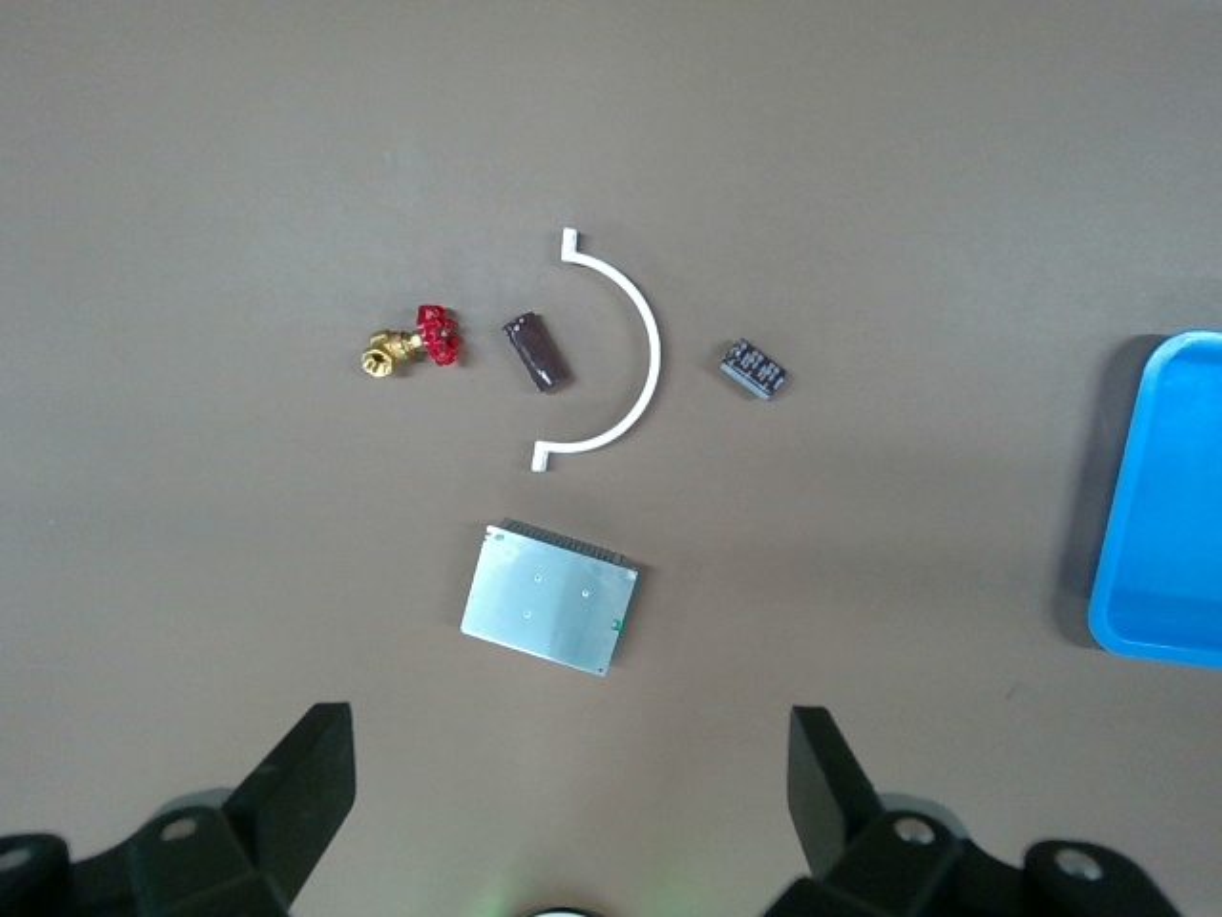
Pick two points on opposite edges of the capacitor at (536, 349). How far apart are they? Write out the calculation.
True span ≈ 6.8 cm
Edges: (518, 316), (559, 389)
Span in the image = sqrt((559 - 518)^2 + (389 - 316)^2) = 84 px
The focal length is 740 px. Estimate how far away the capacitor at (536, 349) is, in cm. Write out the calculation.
Distance = focal length * true span / span in the image = 740 * 6.8 / 84 = 59.9 cm
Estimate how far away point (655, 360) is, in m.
0.603
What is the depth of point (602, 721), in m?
0.675
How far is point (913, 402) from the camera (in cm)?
61.0
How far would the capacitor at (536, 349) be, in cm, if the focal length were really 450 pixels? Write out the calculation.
Distance = focal length * true span / span in the image = 450 * 6.8 / 84 = 36.4 cm
